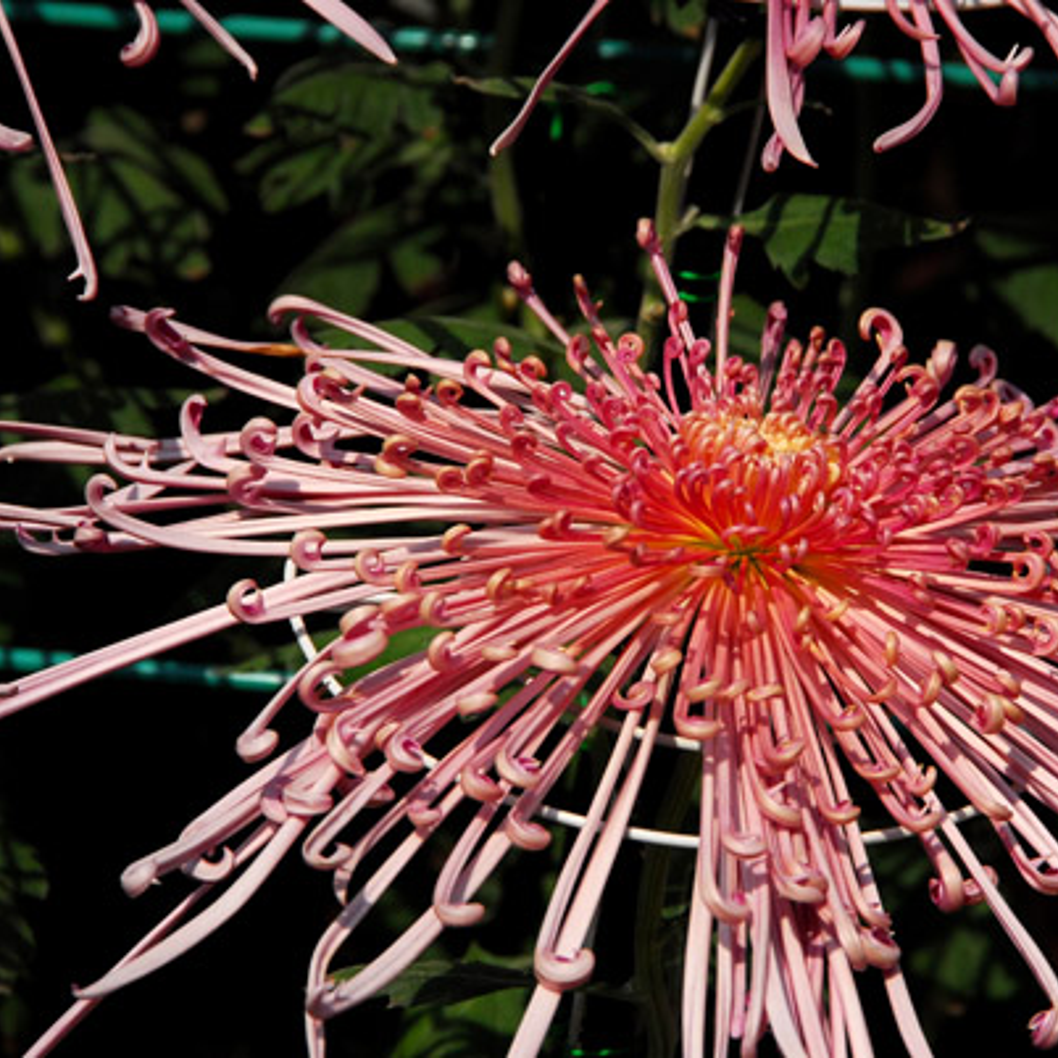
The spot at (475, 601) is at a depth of 0.331 m.
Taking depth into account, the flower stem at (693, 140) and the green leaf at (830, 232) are 0.029 m apart.
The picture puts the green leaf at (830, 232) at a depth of 0.407 m.
